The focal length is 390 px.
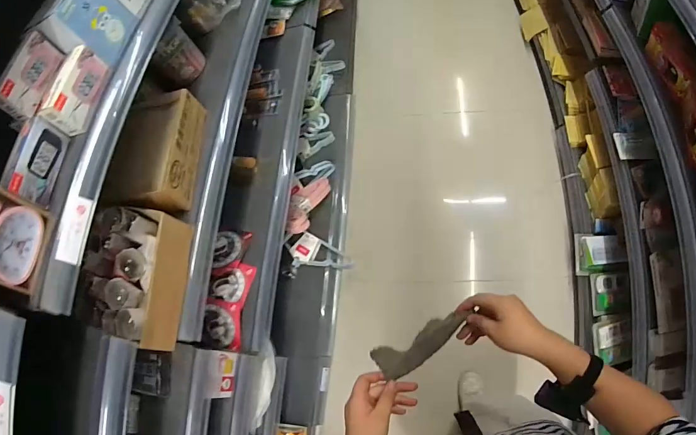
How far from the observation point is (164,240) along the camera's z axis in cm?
64.9

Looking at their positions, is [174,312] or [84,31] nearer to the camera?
[84,31]

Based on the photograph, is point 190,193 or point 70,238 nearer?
point 70,238

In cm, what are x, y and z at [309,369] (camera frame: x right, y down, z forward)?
(-12.8, 54.2, 129.6)

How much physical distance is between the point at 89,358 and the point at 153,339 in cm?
13.7

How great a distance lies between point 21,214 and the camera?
0.372 meters

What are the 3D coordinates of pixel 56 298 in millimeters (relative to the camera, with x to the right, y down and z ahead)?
(-380, 116, 395)

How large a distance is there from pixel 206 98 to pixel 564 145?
1.309 m

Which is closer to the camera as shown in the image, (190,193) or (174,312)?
(174,312)

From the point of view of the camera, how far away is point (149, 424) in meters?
0.675

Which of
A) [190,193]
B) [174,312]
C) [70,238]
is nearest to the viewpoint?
[70,238]

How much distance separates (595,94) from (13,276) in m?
1.500

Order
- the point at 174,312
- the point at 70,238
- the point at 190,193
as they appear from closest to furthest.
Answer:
the point at 70,238 < the point at 174,312 < the point at 190,193

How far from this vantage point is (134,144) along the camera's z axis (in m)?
0.766

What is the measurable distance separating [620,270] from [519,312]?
0.984m

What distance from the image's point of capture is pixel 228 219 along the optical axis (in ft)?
3.580

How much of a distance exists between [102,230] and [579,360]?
2.853 ft

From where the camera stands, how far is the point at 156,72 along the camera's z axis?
793 mm

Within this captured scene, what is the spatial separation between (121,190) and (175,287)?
242 mm

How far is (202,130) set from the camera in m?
0.811

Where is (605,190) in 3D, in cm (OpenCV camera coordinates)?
(89.2, -7.8, 111.4)

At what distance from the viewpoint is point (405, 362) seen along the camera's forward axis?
1.609 ft

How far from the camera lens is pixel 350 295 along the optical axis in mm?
1506
